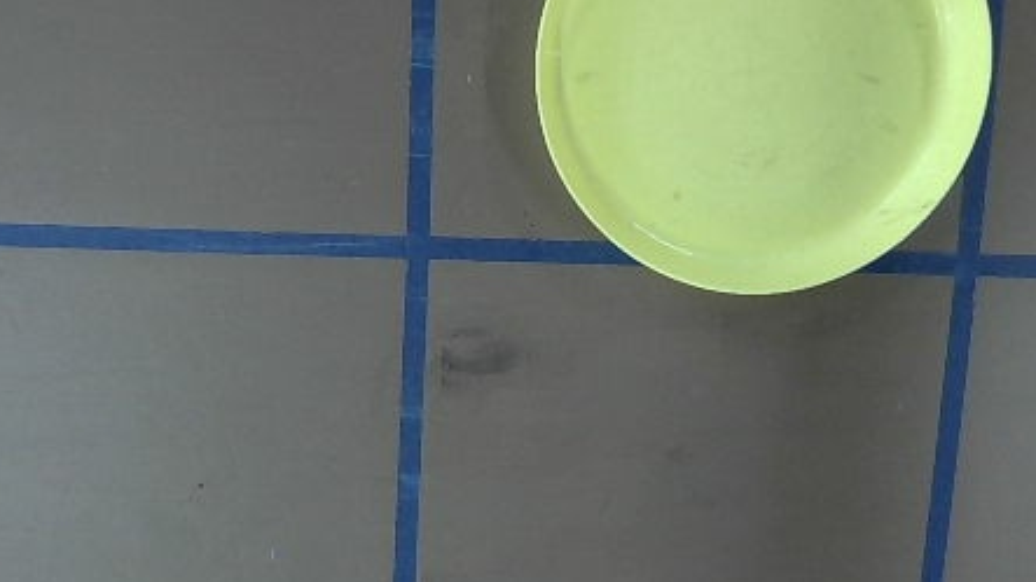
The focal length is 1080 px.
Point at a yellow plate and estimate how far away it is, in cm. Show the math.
Position in the image: (763, 40)
Endpoints: (536, 60), (990, 60)
Apparent size = 990 − 536 = 454 px
True size ≈ 18.5 cm
Distance from the camera = focal length × true size ÷ apparent size = 1080 × 18.5 ÷ 454 = 44.0 cm
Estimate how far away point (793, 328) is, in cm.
47.3
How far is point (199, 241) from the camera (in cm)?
46.7
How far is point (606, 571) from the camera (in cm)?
48.9
